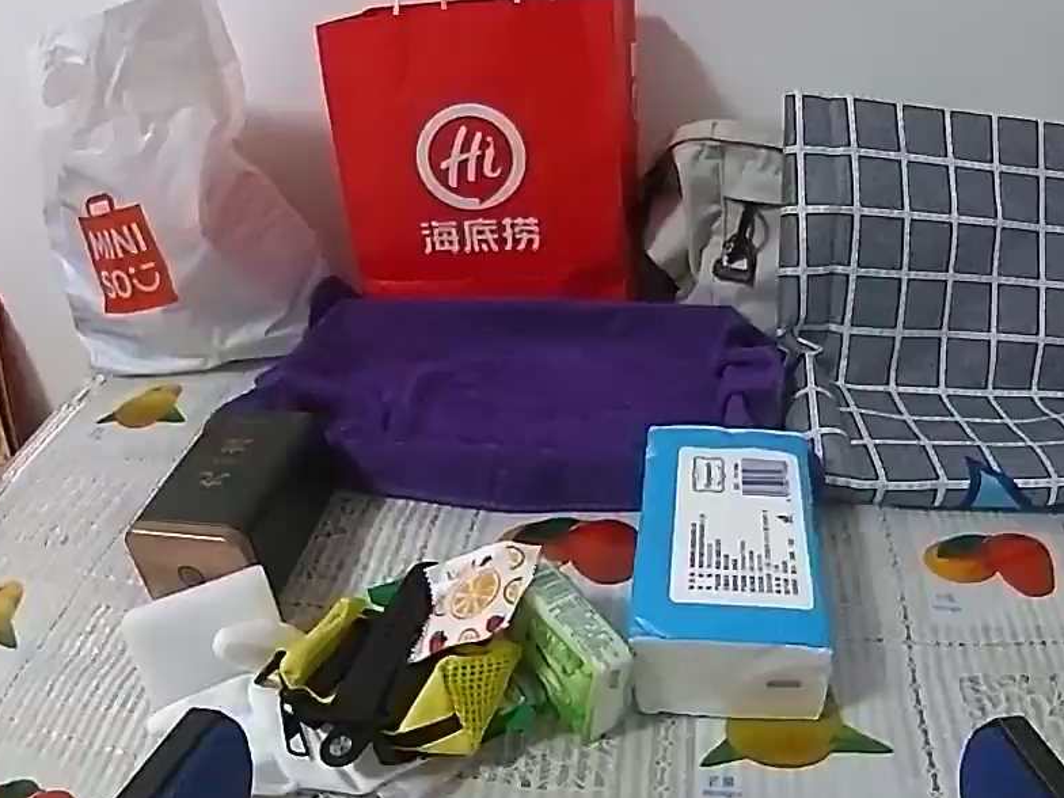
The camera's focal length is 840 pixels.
**Question:** If this photo were flipped vertically, which side would the blue tissue pack be on, right or left?
**Answer:** right

**Question:** Which side edge, right or left, would the blue tissue pack leave the frame through if it took the longest horizontal path out?
**Answer:** left

